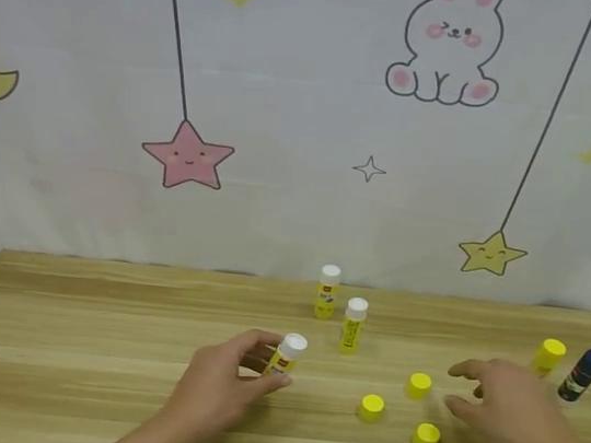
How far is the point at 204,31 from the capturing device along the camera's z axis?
22.26 inches

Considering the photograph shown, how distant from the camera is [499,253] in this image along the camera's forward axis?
697 millimetres

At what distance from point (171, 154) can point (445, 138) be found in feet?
1.060

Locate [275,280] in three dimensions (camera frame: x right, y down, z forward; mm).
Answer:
(-29, 95, 766)

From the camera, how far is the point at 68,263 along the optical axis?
2.500 ft

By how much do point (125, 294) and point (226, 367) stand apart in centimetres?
28.4

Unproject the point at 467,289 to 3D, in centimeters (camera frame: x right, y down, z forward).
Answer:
(24.7, 10.9, 74.9)

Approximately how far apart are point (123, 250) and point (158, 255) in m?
0.049

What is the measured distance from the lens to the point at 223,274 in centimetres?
76.9

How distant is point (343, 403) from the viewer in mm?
596

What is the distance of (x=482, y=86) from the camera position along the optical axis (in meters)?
0.567

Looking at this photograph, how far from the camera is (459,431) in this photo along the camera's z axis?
22.43 inches

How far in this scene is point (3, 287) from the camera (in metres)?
0.716

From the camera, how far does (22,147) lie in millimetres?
668

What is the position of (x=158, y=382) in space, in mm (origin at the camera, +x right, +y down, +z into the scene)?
(-157, 207, 612)

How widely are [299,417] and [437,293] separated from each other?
30.2cm
